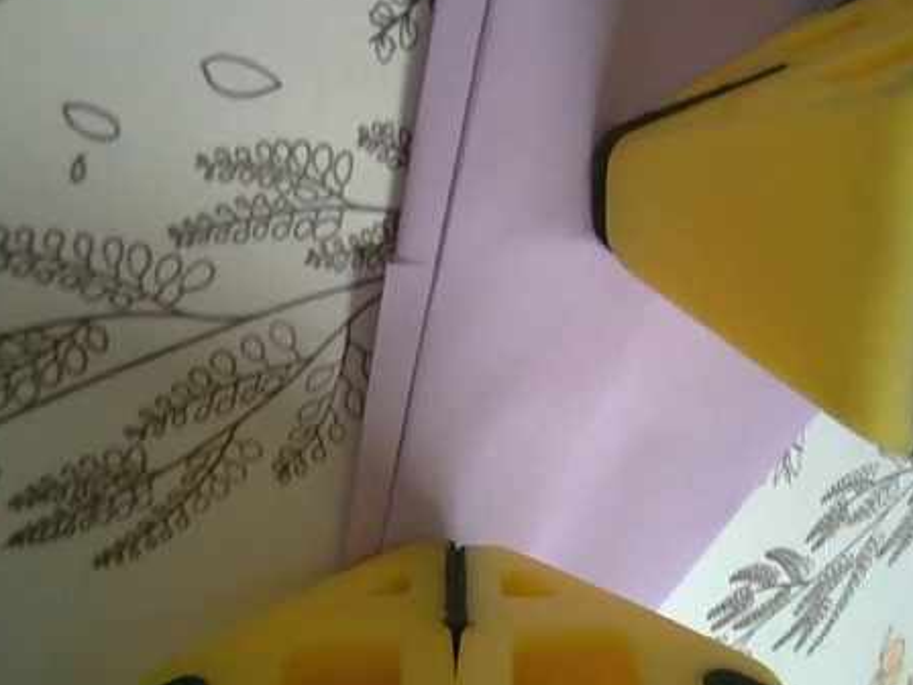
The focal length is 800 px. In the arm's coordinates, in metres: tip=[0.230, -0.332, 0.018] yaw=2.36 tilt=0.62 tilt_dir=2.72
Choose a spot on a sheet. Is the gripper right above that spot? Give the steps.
Sheet: at (596, 396)
Spot straight below the gripper: (437, 571)
Error right in the picture ≈ 0.024 m
Error up in the picture ≈ 0.018 m
Picture right, in the arm's axes = (cos(yaw), sin(yaw)) = (cos(2.36), sin(2.36)) = (-0.710, 0.704)
Picture up, in the arm's axes = (-sin(yaw), cos(yaw)) = (-0.704, -0.710)
Move = error right · picture right + error up · picture up = 0.024 · (-0.710, 0.704) + 0.018 · (-0.704, -0.710) = (-0.030, 0.004) m
Goal = tip + move = (0.230, -0.332) + (-0.030, 0.004) = (0.200, -0.328) m
Length of the move = √((-0.030)² + 0.004²) = 0.030 m
Lined up (within 0.02 m)? 0.030 ≥ 0.02, so no
